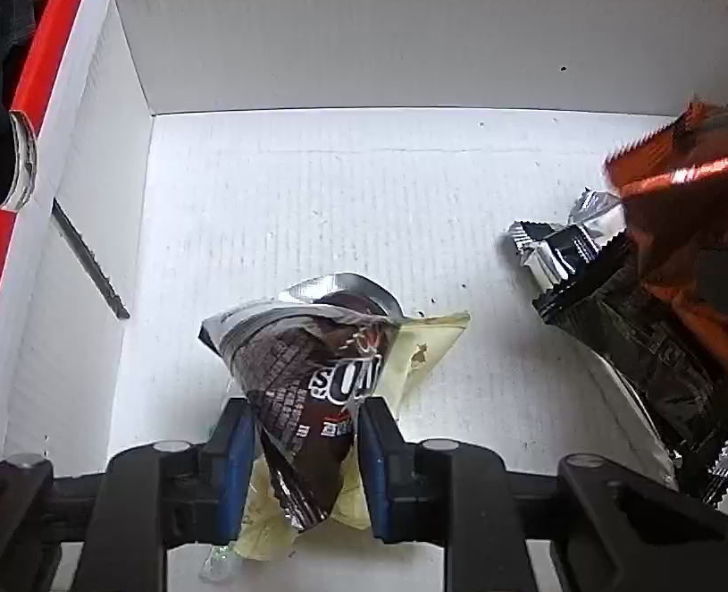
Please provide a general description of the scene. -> A gripper with two dark jaws reaches into a white-lined box. A crumpled dark-brown wrapper lies between the jaws with pale yellow material beneath it. Further wrappers in orange, black and silver are gathered on the right-hand side.
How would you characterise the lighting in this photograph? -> The scene is brightly and fairly evenly lit, with some glare on the shiny wrappers.
For the pale yellow wrapper at <425, 353> and the spot at <276, 266>, whose distance to the camera is larger? Reply in plain English. -> Comparing how far the pale yellow wrapper at <425, 353> and the spot at <276, 266> are from the camera, the farther is the spot at <276, 266>.
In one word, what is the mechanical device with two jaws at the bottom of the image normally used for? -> Grasping
